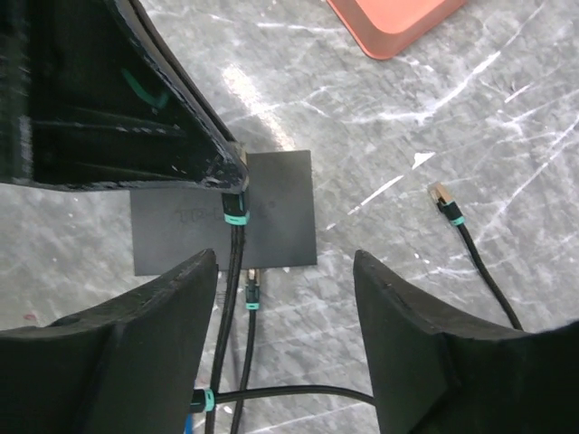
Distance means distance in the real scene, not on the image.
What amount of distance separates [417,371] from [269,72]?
313mm

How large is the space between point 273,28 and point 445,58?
164 millimetres

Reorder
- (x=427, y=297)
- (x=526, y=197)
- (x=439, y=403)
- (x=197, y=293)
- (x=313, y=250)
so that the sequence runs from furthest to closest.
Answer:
(x=526, y=197)
(x=313, y=250)
(x=197, y=293)
(x=427, y=297)
(x=439, y=403)

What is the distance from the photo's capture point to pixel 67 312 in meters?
0.332

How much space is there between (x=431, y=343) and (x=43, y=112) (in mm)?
126

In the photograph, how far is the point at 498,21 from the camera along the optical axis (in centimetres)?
33.1

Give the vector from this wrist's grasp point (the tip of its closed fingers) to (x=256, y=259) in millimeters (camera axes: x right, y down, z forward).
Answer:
(-29, 19, 156)

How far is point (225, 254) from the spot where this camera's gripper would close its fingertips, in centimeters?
16.7

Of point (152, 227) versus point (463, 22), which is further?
point (463, 22)

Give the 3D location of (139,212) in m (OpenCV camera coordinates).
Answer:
(-0.135, -0.003, 0.306)

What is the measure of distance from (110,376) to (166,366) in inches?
1.09

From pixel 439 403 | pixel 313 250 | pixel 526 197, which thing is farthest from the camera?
pixel 526 197

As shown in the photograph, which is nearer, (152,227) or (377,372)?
(377,372)

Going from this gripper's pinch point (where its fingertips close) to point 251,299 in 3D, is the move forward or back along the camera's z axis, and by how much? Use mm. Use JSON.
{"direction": "forward", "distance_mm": 165}

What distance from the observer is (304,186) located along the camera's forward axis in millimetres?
306

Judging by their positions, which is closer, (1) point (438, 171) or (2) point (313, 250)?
(2) point (313, 250)

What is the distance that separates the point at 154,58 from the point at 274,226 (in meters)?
0.203

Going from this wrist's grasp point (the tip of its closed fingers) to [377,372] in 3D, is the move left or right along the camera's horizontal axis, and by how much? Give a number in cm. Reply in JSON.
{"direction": "right", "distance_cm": 3.0}

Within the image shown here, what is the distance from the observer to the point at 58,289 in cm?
33.2

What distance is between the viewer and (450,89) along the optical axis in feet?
1.086

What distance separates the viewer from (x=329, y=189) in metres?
0.331

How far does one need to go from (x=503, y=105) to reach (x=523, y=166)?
0.061 meters

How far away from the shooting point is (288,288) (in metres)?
0.331

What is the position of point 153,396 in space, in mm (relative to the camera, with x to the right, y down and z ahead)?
(-34, 43, 84)

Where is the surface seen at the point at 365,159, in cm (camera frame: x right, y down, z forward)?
(6.5, -5.2, 33.1)

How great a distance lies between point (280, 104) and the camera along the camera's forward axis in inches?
13.06

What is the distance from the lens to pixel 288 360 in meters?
0.330
